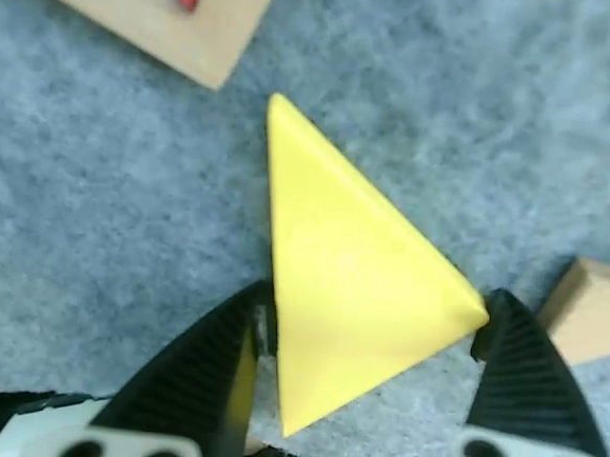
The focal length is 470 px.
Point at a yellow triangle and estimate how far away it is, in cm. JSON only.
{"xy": [371, 299], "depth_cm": 10.3}
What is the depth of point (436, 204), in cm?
9.8
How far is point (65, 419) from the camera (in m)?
0.138
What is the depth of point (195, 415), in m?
0.081
